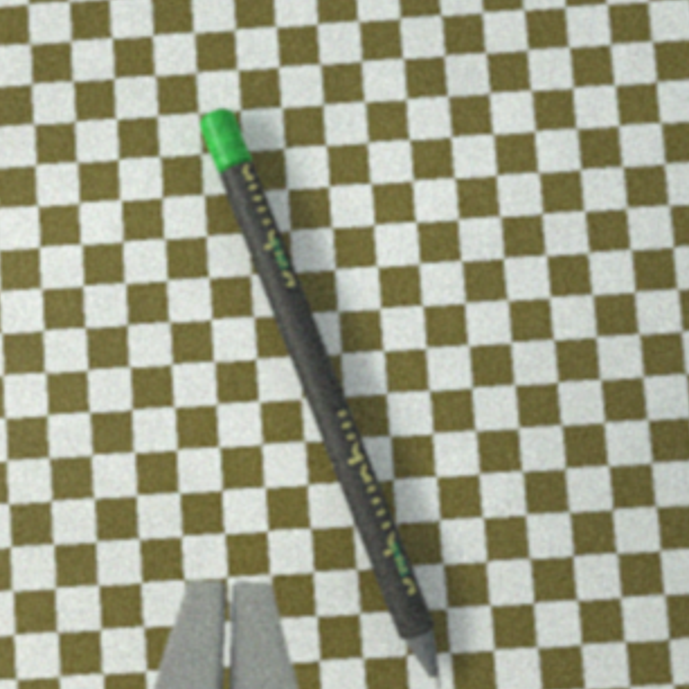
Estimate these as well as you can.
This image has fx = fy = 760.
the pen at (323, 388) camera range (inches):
7.0
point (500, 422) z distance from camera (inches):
7.5
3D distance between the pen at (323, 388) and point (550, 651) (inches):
3.3
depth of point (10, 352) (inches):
7.0
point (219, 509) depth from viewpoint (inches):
7.2
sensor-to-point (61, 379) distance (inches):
7.0
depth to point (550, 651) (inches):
7.4
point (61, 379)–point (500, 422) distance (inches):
4.2
